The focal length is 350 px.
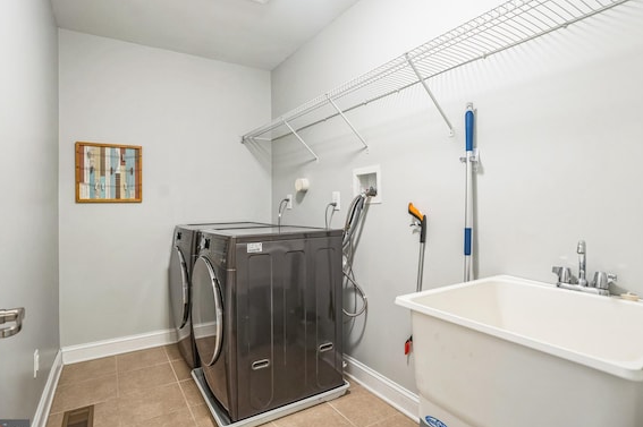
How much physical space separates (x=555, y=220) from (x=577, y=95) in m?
0.47

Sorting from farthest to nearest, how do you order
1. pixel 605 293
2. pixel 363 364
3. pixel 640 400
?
1. pixel 363 364
2. pixel 605 293
3. pixel 640 400

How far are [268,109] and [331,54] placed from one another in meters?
1.11

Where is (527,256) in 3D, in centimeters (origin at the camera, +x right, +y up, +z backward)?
(84, -17, -145)

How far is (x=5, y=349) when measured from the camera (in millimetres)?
1244

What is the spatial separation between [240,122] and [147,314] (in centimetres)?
189

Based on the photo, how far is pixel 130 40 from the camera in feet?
9.09

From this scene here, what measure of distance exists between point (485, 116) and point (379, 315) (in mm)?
1291

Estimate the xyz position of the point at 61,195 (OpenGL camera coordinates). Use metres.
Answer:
(-1.96, 0.14, -2.60)

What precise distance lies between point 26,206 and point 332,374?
1.82 meters

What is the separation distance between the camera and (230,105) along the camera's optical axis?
3263mm

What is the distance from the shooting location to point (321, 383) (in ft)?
6.85

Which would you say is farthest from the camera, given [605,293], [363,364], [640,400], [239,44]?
[239,44]

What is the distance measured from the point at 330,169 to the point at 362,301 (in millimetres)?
976

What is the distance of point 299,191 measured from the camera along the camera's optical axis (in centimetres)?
302

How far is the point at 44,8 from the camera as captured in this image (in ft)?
6.73

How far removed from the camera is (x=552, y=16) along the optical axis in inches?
53.1

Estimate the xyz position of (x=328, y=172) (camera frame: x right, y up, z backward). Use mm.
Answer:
(49, 310, -2633)

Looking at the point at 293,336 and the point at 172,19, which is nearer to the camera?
the point at 293,336

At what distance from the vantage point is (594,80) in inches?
48.8

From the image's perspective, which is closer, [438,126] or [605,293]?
[605,293]

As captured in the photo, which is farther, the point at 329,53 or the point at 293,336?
the point at 329,53

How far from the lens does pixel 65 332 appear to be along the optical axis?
103 inches
